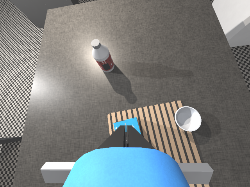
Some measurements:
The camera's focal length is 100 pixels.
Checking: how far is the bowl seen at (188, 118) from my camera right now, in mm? 360
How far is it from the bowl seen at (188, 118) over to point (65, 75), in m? 0.582
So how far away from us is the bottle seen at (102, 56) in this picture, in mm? 349
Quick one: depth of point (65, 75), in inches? 18.7
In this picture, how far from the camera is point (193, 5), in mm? 500
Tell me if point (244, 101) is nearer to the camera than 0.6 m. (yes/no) yes
